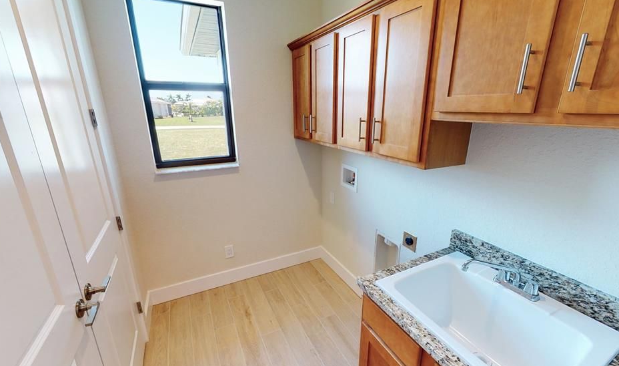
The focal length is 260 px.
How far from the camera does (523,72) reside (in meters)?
0.71

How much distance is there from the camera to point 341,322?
6.54 feet

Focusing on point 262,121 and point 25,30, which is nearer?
point 25,30

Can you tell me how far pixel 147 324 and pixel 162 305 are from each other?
11.7 inches

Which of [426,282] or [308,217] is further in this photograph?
[308,217]

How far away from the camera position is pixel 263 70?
217 cm

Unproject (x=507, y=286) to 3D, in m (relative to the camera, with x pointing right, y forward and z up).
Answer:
(0.82, 1.01, -0.43)

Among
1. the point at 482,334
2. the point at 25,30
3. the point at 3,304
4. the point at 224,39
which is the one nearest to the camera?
the point at 3,304

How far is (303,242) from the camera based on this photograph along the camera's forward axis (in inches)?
109

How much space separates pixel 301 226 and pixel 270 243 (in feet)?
1.17

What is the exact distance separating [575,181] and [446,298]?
70 centimetres

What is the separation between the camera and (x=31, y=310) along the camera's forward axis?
0.63 meters

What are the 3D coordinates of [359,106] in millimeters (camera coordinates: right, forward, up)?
(286, 1444, 430)

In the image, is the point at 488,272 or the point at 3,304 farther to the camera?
the point at 488,272

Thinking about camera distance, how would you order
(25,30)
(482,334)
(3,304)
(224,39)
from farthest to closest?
(224,39) → (482,334) → (25,30) → (3,304)

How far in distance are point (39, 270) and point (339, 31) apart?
5.42ft

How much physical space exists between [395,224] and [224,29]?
6.38ft

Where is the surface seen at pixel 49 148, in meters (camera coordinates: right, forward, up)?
(-0.83, 0.87, 0.11)

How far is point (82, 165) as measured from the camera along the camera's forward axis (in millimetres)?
1161

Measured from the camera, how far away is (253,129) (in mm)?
2247

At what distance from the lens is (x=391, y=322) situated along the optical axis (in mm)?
966

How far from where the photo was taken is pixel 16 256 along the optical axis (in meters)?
0.61

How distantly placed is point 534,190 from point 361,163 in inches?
46.9
